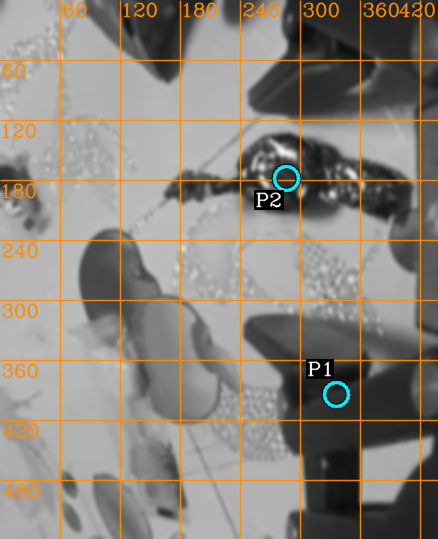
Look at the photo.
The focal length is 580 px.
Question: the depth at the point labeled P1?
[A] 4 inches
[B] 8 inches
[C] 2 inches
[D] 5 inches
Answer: [A] 4 inches

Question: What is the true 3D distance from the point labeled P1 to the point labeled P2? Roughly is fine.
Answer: 3 inches

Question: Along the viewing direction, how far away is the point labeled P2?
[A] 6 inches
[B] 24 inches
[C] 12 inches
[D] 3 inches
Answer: [A] 6 inches

